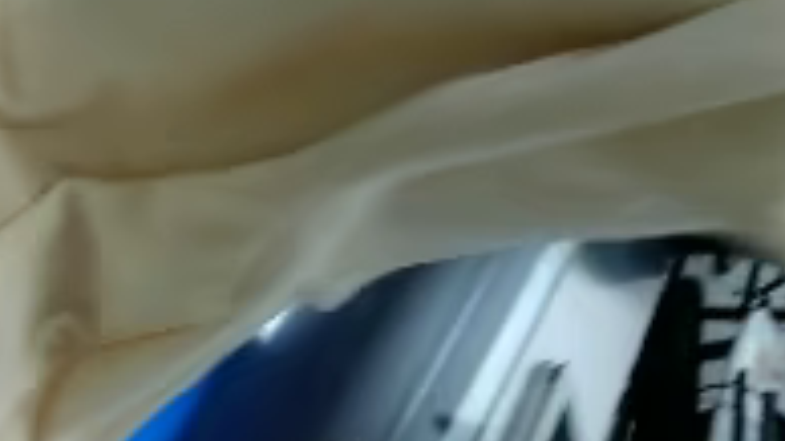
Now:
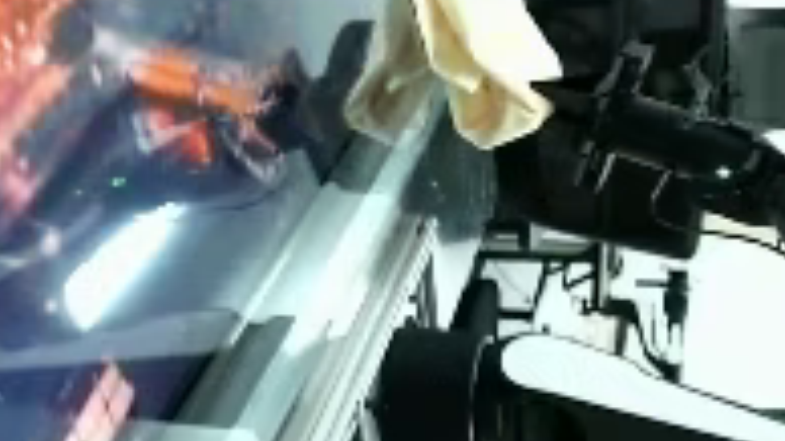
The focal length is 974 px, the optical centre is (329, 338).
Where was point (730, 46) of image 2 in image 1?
out of view
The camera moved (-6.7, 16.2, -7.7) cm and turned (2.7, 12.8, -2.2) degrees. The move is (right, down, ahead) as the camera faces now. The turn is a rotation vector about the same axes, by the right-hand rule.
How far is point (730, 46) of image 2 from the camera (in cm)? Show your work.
Match in image 1: out of view, so can't triangulate
Estimated depth ≈ 149.3 cm
